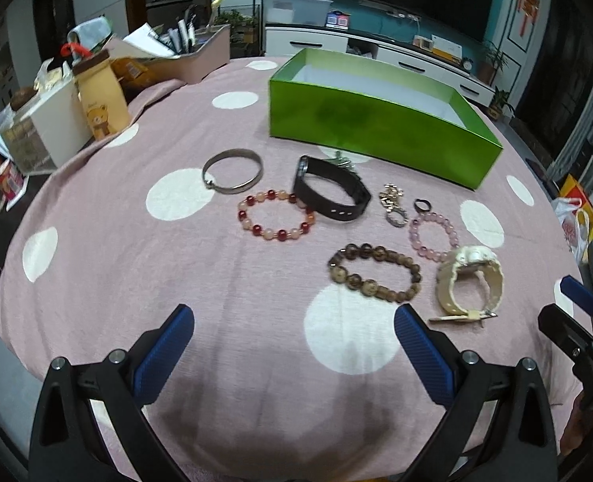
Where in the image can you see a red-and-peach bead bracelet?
(276, 216)

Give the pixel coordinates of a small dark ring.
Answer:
(423, 204)

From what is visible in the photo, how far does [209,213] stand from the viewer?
20.1 cm

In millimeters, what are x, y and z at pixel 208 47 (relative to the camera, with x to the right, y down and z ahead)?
(-175, -387, 349)

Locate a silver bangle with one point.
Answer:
(233,176)

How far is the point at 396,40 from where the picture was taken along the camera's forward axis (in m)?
1.355

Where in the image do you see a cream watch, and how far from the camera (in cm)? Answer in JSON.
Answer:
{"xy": [471, 281], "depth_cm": 18.1}

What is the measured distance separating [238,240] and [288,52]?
1.870 m

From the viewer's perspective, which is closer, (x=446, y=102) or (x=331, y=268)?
(x=331, y=268)

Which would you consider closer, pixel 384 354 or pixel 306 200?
pixel 384 354

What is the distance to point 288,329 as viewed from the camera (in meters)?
0.154

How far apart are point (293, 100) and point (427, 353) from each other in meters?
0.247

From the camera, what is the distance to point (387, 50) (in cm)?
132.0

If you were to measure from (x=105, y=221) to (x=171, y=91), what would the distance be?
30.5 cm

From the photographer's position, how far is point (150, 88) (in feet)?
1.058

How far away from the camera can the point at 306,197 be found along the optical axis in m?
0.199

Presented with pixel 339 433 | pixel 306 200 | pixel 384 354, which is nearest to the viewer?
pixel 339 433

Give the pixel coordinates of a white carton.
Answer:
[50, 131]

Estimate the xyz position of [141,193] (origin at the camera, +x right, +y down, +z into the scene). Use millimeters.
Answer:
(-158, -48, 209)

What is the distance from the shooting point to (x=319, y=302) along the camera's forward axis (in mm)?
165

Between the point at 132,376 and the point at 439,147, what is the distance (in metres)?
0.308

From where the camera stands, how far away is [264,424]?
4.60 inches

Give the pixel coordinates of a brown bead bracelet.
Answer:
(374, 273)
